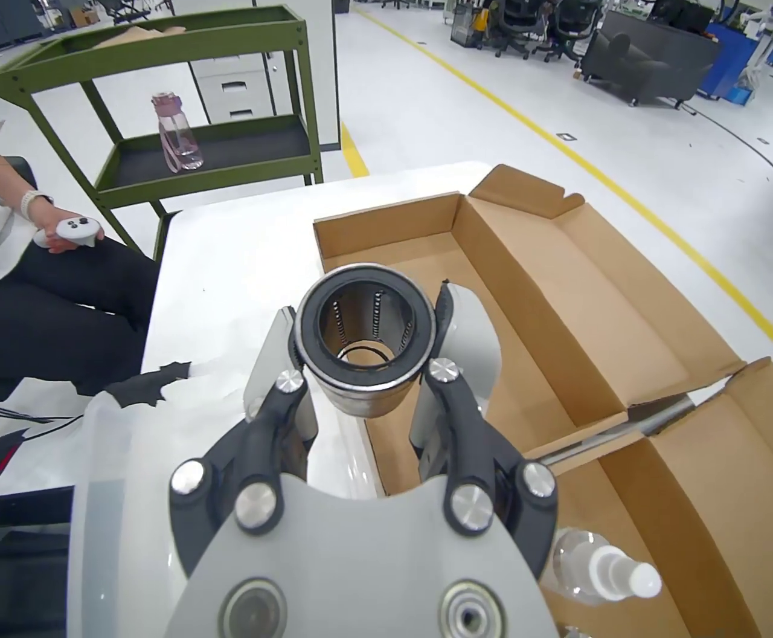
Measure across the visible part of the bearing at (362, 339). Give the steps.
Physical span ≈ 5.0 cm
Edges: (315, 376), (423, 293)
Span in the image = √((423 − 315)² + (376 − 293)²) = 136 px
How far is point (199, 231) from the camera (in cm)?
45.9
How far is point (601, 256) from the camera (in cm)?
40.9
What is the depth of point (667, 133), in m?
1.841
